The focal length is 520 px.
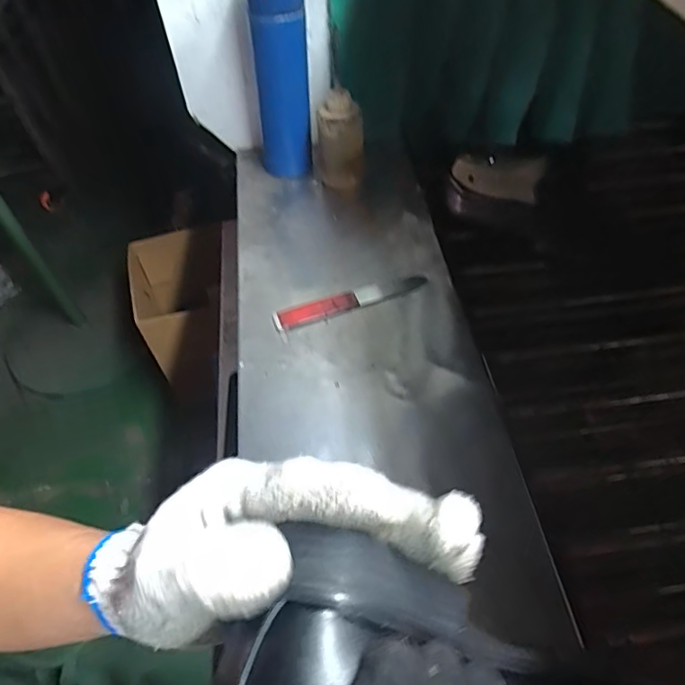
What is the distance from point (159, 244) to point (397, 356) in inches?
33.43

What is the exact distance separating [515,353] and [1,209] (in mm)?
1068

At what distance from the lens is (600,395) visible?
51.2cm

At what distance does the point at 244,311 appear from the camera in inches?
21.88

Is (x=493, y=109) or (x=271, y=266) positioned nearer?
(x=271, y=266)

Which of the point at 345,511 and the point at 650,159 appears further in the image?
the point at 650,159

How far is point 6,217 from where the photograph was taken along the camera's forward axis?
109.9cm

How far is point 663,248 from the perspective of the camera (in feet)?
2.014

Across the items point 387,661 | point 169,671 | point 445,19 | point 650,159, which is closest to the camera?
point 387,661

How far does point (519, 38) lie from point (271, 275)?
428mm

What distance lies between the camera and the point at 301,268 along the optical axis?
581mm

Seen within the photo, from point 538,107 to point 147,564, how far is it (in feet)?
2.289

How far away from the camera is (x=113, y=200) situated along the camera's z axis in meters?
1.853

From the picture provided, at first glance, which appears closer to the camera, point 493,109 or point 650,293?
point 650,293

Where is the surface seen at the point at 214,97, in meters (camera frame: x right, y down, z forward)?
(-0.164, -0.313, 0.664)

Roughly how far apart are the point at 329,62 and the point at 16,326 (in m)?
1.319

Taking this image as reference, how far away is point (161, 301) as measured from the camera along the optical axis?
1244 millimetres

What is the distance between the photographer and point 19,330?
1527 millimetres

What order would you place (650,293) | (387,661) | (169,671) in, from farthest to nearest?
1. (650,293)
2. (169,671)
3. (387,661)

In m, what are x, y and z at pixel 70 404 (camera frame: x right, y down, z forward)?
(-0.643, 0.148, 1.230)

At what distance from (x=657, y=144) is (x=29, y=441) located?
1313 mm

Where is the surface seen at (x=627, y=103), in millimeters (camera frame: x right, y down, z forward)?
(381, -319, 695)

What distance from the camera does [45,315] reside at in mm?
1548
